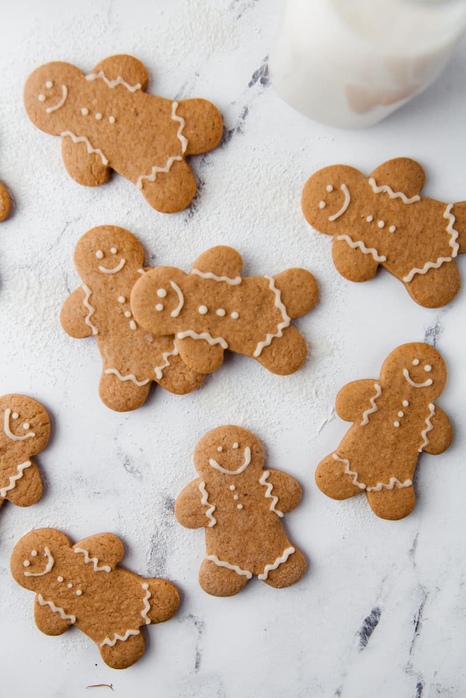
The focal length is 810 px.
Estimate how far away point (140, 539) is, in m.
0.408
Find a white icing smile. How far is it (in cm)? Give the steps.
Position in the image: (238, 469)
Edges: (211, 467), (250, 459)
Size in the image = √((250 - 211)² + (467 - 459)²) = 40 px
Actual size ≈ 1.9 cm
Distance from the camera = focal length · actual size / size in the image = 810 · 1.9 / 40 = 38.5 cm
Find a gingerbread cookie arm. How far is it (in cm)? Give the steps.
Position in the image: (122, 72)
Edges: (94, 68), (148, 77)
Size in the image = √((148 - 94)² + (77 - 68)²) = 55 px
Actual size ≈ 2.6 cm
Distance from the camera = focal length · actual size / size in the image = 810 · 2.6 / 55 = 38.3 cm
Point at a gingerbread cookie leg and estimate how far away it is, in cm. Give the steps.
Position in the image: (169, 188)
Edges: (145, 198), (193, 177)
Size in the image = √((193 - 145)² + (198 - 177)²) = 52 px
Actual size ≈ 2.5 cm
Distance from the camera = focal length · actual size / size in the image = 810 · 2.5 / 52 = 38.9 cm
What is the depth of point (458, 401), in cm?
40.2
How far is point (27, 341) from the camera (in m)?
0.400
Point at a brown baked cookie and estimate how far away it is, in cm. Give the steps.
Position in the image: (122, 128)
Edges: (27, 81), (193, 177)
Size in the image = √((193 - 27)² + (177 - 81)²) = 192 px
Actual size ≈ 9.0 cm
Distance from the camera = focal length · actual size / size in the image = 810 · 9.0 / 192 = 38.0 cm
